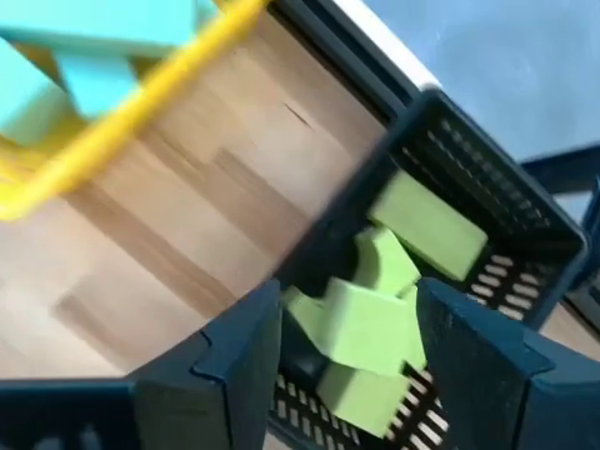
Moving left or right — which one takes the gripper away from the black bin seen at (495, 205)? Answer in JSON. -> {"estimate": "left"}
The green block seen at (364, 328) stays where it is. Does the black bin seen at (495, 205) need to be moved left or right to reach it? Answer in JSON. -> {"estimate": "left"}
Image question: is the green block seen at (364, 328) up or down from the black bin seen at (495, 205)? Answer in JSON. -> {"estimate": "down"}
